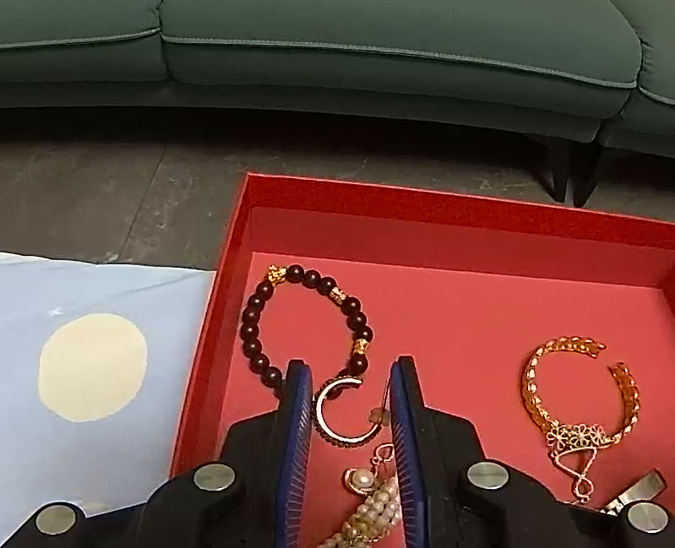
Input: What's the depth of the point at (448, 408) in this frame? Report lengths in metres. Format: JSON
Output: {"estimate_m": 0.212}
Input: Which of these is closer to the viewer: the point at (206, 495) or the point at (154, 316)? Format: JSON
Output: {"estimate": "point at (206, 495)"}
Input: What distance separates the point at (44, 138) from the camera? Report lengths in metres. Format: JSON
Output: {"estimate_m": 0.939}
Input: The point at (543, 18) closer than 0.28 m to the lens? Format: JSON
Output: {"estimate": false}
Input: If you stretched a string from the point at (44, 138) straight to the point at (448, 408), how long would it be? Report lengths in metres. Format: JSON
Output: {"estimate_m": 1.033}
